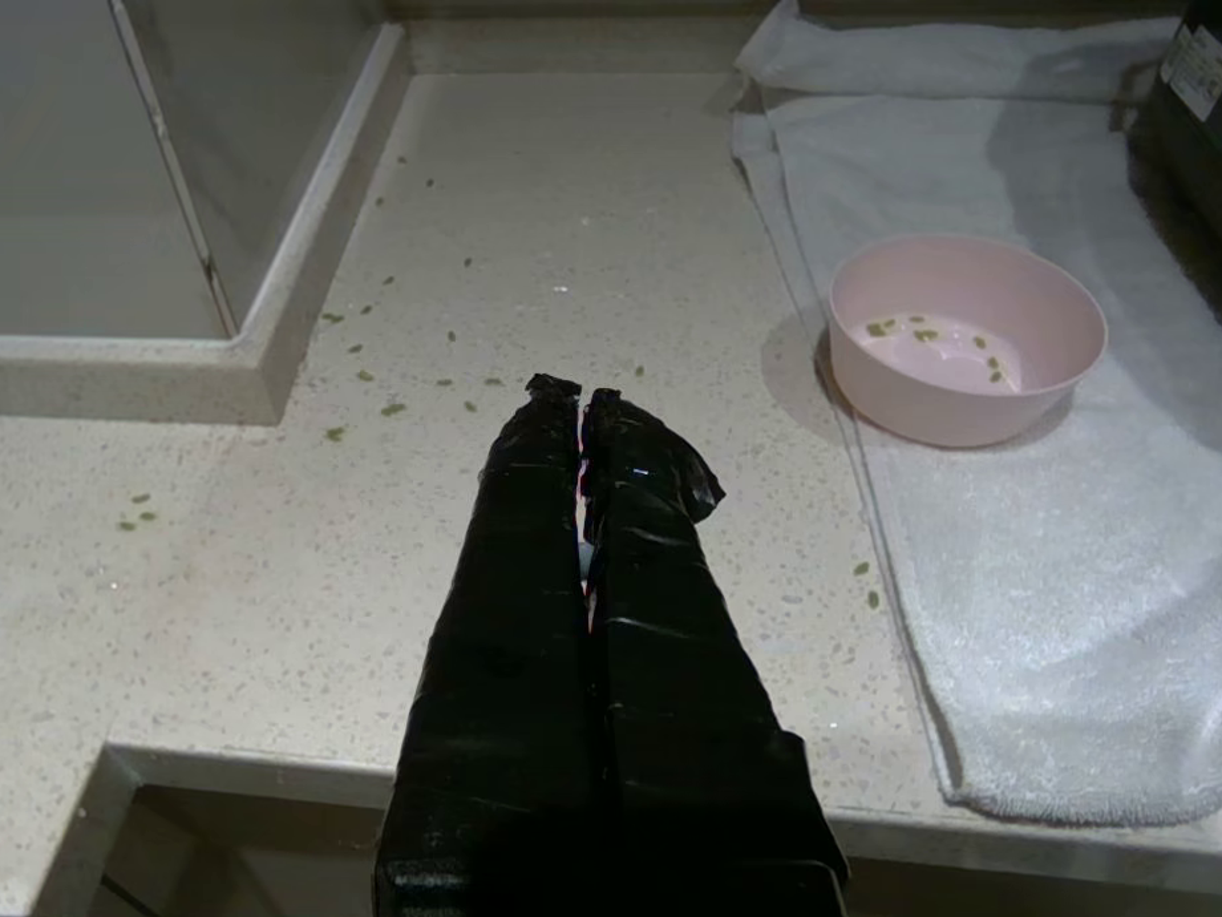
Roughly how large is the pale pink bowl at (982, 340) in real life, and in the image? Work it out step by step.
Actual size ≈ 12.1 cm
Edges: (830, 340), (1105, 340)
Size in the image = 1105 − 830 = 275 px
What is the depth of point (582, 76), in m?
0.687
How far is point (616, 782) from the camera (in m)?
0.077
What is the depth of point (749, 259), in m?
0.519
